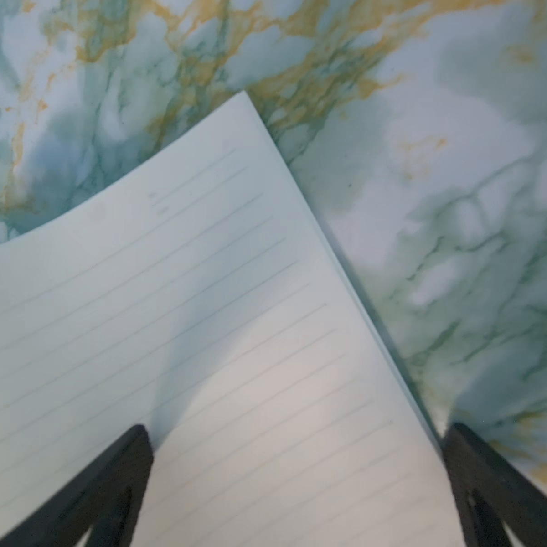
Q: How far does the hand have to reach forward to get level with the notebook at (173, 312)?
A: 3.2 cm
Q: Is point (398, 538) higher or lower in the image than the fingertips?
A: lower
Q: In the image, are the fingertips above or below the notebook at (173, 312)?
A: below
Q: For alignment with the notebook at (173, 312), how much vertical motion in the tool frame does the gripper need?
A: 2.3 cm up
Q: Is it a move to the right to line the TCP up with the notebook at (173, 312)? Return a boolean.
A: false
